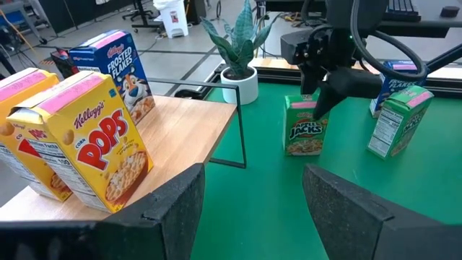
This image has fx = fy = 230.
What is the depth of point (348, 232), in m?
0.071
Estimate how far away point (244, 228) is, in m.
0.368
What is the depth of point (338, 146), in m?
0.486
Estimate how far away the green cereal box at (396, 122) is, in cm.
40.5
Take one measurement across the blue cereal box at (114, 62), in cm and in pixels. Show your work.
Physical size ≈ 12.7 cm
Edges: (91, 38), (154, 103)
Size in the image = √((154 − 91)² + (103 − 38)²) = 91 px
